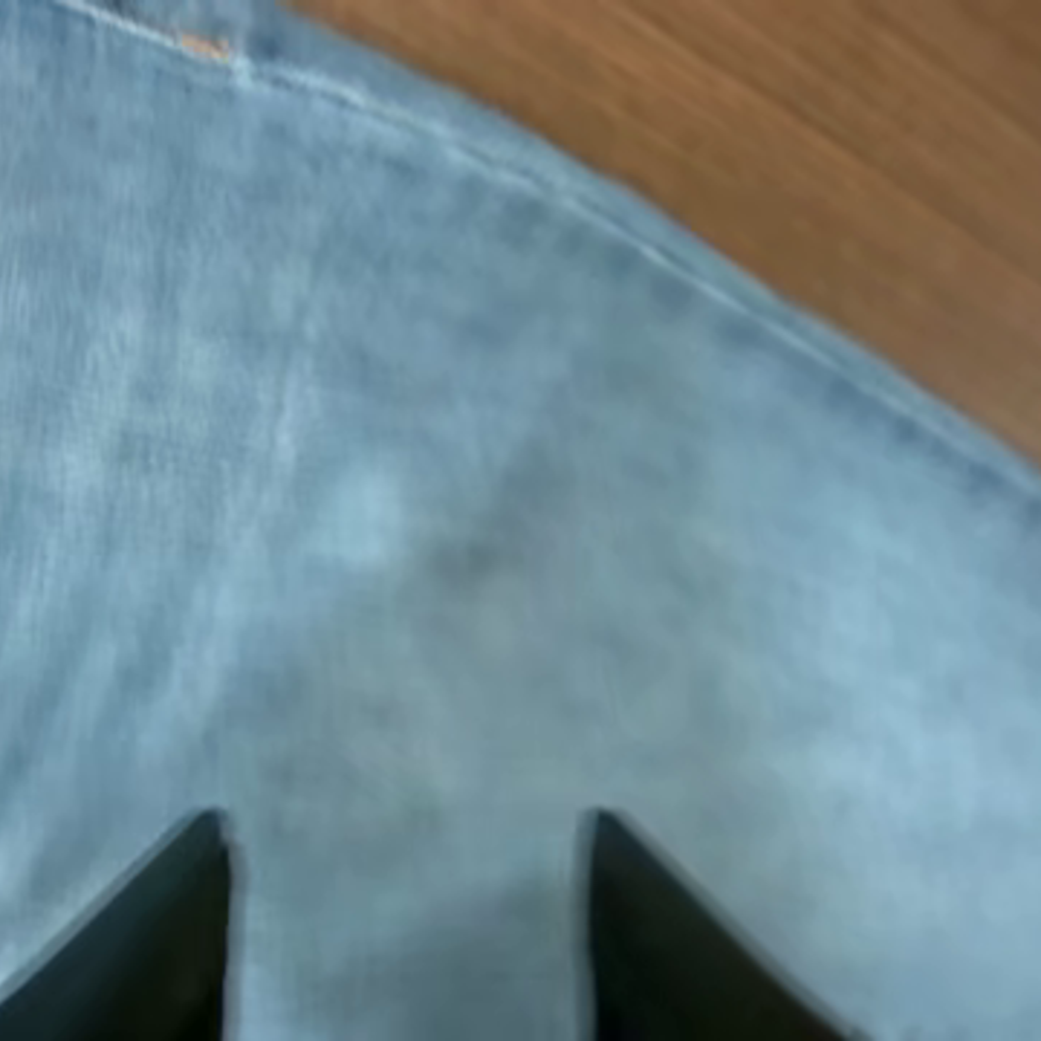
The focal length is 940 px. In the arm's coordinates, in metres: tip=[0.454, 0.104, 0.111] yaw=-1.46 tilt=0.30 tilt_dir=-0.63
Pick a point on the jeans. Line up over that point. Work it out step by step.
Jeans: pixel (154, 446)
Spot straight below the gripper: (301, 549)
Error right in the image: about -0.031 m
Error up in the image: about 0.024 m
Image right, in the arm's axes = (cos(yaw), sin(yaw)) = (cos(-1.46), sin(-1.46)) = (0.111, -0.994)
Image up, in the arm's axes = (-sin(yaw), cos(yaw)) = (0.994, 0.111)
Move = error right * image right + error up * image up = -0.031 * (0.111, -0.994) + 0.024 * (0.994, 0.111) = (0.020, 0.033) m
Target = tip + move = (0.454, 0.104) + (0.020, 0.033) = (0.474, 0.137) m
Length of the move = sqrt(0.020^2 + 0.033^2) = 0.039 m
Lined up already (within 0.02 m)? 0.039 >= 0.02, so no
